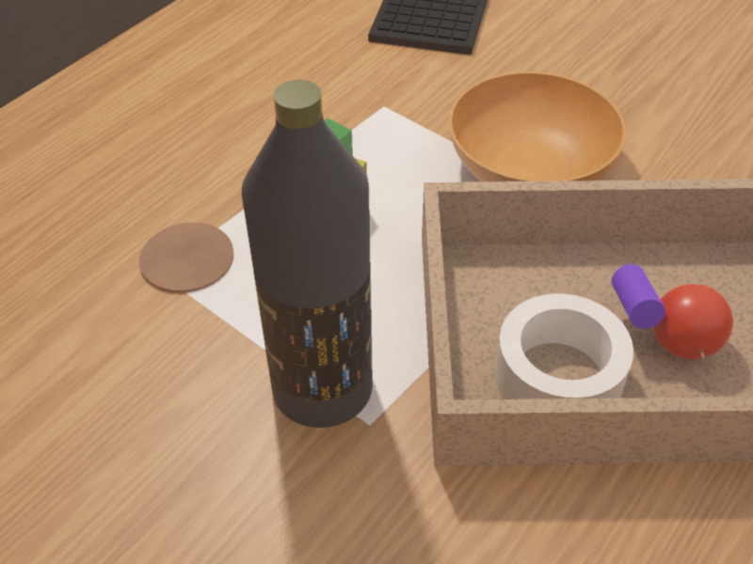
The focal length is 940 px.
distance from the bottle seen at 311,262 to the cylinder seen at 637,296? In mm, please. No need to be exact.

Around 310mm, point to point.

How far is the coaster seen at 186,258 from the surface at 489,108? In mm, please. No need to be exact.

About 369mm.

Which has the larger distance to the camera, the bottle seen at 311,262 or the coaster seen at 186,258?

The coaster is deeper.

